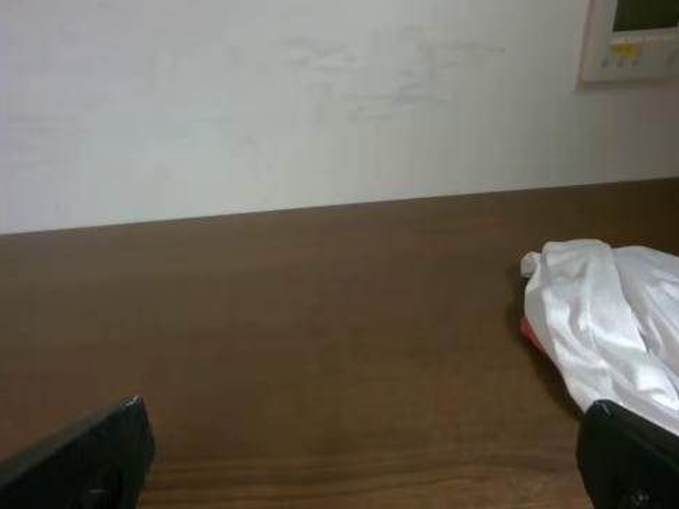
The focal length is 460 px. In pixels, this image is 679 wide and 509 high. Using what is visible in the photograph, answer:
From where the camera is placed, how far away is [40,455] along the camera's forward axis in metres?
0.068

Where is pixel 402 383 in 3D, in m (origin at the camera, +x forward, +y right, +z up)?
(0.334, 0.046, -0.095)

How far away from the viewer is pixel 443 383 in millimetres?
330

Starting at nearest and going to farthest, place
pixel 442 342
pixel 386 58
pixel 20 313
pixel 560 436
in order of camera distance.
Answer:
1. pixel 560 436
2. pixel 442 342
3. pixel 20 313
4. pixel 386 58

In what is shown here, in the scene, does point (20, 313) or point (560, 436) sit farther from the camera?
point (20, 313)

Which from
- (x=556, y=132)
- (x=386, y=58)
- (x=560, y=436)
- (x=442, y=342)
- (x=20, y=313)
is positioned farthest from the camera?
(x=556, y=132)

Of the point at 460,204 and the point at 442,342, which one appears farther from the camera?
the point at 460,204

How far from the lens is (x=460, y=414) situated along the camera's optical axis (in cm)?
30.4

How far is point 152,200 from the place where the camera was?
2.017 feet

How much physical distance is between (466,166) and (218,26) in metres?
0.346

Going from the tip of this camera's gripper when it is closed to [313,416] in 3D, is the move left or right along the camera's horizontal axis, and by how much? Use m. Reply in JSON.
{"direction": "left", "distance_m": 0.023}

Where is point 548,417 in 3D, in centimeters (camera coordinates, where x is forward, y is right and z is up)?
(29.3, 13.7, -10.7)

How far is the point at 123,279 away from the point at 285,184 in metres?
0.227

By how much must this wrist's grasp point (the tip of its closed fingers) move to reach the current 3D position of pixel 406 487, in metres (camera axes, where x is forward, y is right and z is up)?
(0.167, 0.034, -0.100)

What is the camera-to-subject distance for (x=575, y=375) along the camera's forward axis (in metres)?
0.294

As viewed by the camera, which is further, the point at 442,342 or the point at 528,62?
the point at 528,62

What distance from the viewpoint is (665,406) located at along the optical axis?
25.5cm

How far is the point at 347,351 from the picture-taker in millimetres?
371

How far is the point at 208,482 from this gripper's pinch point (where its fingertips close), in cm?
22.6

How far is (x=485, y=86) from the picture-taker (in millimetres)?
559

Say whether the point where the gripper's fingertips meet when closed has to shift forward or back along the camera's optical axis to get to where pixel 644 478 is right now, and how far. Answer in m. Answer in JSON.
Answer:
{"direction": "back", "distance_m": 0.023}

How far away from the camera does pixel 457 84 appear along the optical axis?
0.556m

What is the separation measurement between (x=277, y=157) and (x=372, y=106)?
136 mm

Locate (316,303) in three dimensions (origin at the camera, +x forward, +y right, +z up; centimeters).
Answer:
(43.3, -2.1, -4.6)

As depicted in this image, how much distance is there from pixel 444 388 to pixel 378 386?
48 millimetres

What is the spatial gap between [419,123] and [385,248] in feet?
0.590

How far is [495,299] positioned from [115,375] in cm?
32.6
